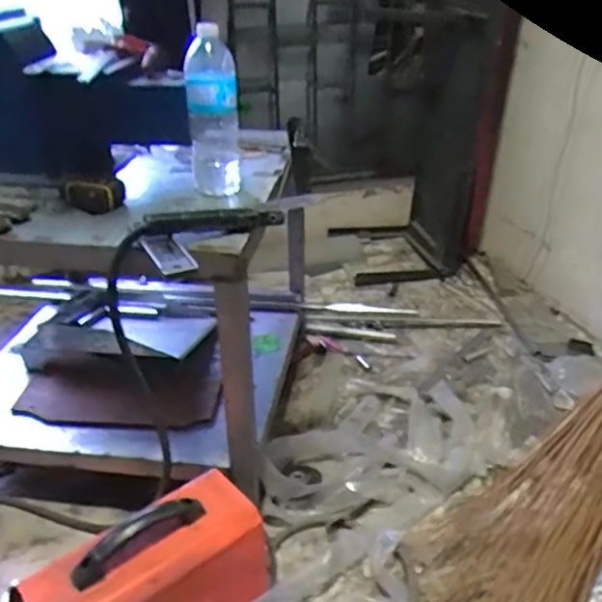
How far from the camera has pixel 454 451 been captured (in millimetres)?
1187

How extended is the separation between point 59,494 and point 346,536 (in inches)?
21.91

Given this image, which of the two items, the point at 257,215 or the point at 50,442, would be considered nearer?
the point at 257,215

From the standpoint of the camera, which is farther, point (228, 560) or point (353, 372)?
point (353, 372)

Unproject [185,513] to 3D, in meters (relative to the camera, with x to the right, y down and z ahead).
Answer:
(-0.161, 0.297, 0.866)

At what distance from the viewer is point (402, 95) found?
78.88 inches

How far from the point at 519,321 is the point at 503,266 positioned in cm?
25.1

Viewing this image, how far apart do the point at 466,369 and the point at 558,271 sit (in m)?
0.43

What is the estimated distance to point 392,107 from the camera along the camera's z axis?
2027mm

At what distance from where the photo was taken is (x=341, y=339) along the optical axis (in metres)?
1.59

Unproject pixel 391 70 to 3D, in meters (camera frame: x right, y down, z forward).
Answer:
(0.282, -0.719, 1.940)

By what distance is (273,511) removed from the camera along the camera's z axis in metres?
1.13

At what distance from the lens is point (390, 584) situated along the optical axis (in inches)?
38.68

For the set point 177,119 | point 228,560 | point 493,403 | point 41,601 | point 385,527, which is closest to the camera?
point 41,601

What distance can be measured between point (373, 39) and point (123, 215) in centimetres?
121.9

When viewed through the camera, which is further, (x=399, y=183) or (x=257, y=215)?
(x=399, y=183)

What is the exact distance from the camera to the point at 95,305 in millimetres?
1355

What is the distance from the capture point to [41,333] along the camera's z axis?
1.28 m

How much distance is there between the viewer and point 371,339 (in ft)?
5.21

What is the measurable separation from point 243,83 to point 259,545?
142.7 centimetres

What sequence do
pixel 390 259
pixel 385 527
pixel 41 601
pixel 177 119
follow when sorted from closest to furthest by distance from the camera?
pixel 41 601 < pixel 385 527 < pixel 177 119 < pixel 390 259

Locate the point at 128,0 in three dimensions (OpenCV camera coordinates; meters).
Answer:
(-0.430, -0.750, 1.550)

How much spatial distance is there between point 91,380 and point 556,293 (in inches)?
47.87
